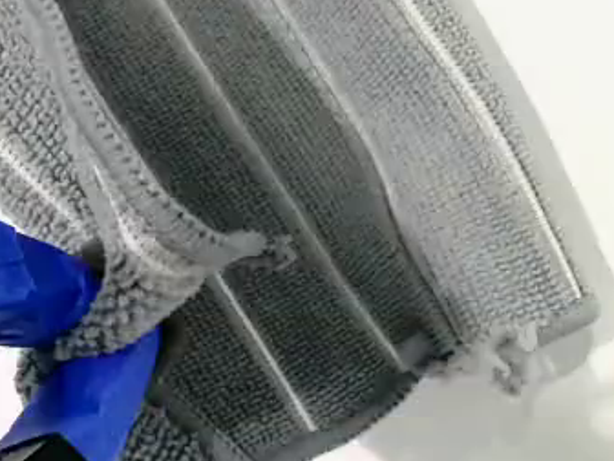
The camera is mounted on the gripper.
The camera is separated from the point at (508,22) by 17.2 cm.
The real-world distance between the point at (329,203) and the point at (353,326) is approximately 2.5 cm.
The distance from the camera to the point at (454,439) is 19.4 cm.
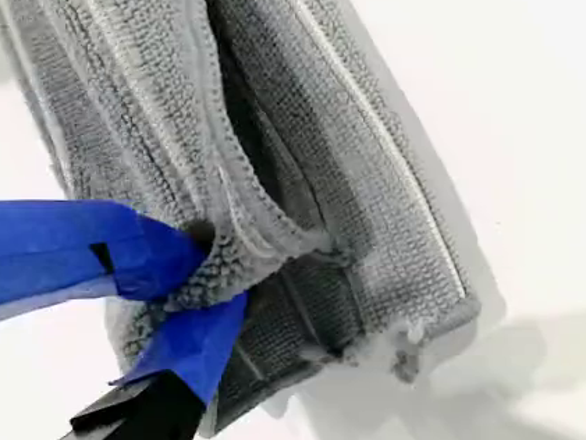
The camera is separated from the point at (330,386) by 17.6 cm.
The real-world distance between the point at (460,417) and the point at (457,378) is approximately 1.1 cm.
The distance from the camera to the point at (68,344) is 22.3 cm.
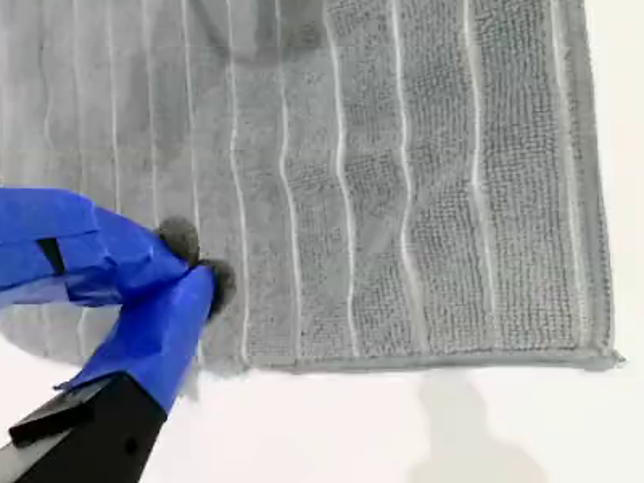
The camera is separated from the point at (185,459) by 28.1 cm.
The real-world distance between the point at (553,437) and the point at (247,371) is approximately 10.7 cm.
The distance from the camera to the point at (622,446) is 20.2 cm.
